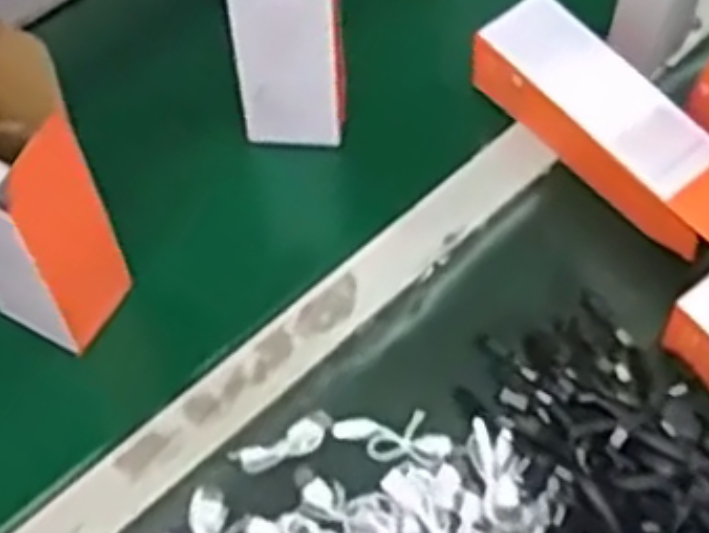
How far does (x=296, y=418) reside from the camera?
29.03 inches

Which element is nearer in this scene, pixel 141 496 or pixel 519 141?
pixel 141 496

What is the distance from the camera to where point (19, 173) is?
61.9 cm

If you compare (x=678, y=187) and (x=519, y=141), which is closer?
(x=678, y=187)

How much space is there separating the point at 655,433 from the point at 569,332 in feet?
0.29

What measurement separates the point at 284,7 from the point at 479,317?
227 millimetres

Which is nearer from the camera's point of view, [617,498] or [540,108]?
[617,498]

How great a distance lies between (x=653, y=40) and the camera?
802 mm

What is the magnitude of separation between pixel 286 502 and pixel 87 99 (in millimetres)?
374

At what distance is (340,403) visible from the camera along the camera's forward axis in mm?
745

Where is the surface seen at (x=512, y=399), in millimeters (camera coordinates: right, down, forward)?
(98, 81, 749)

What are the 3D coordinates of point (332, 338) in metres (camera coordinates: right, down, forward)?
(-0.013, 0.045, 0.775)

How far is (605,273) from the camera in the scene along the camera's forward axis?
2.573 feet

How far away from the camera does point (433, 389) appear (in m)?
0.76

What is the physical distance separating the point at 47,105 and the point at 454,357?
0.954 feet

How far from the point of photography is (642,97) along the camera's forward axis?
77.5 cm

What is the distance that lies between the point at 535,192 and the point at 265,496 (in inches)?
10.43

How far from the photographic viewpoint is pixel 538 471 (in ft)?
2.35

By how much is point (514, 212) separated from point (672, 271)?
110 millimetres

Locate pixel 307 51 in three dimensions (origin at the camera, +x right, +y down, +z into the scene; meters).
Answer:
(-0.029, -0.134, 0.757)

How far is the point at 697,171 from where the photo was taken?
752 millimetres
